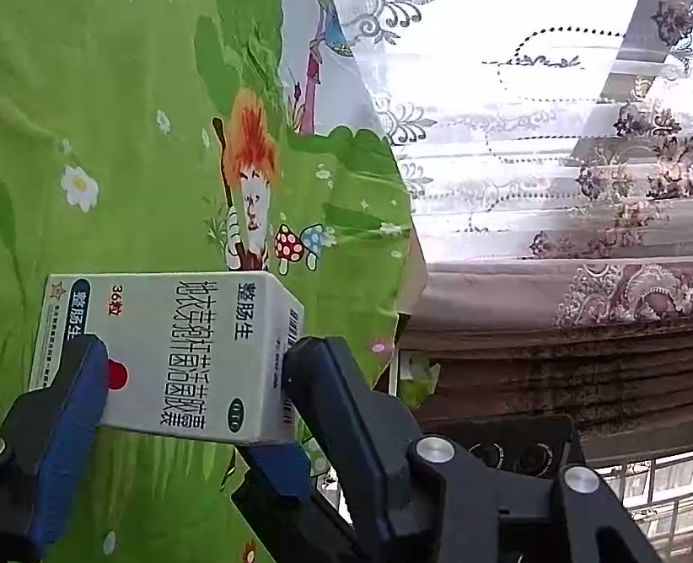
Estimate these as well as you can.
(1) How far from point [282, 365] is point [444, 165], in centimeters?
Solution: ~79.4cm
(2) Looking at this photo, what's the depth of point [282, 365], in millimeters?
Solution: 127mm or so.
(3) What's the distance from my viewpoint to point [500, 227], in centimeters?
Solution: It's 114.8cm away.
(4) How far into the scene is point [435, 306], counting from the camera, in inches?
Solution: Roughly 44.6in.
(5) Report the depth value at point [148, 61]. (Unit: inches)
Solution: That's 7.4in.
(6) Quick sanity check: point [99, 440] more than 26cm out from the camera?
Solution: no
